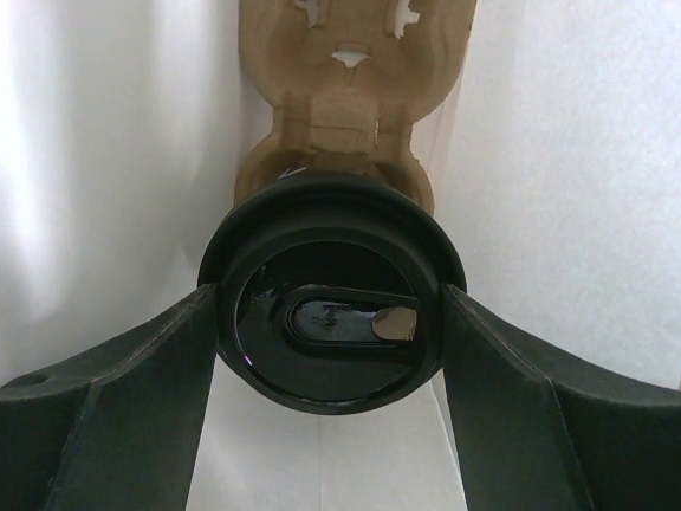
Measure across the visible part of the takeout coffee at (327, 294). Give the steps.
True size: about 7.9 cm
Opposite edges: (292, 408), (363, 179)
Size in the image = sqrt((363 - 292)^2 + (408 - 179)^2) = 240 px
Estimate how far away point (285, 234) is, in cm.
13.2
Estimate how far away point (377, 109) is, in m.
0.161
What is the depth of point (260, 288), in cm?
14.1
